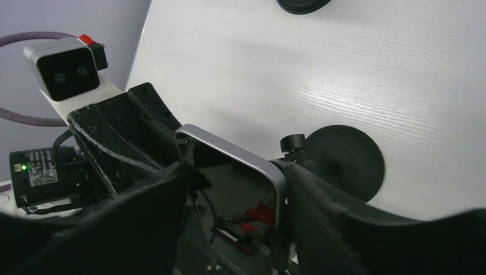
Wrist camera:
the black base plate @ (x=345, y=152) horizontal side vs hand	right
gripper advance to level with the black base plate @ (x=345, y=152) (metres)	0.112
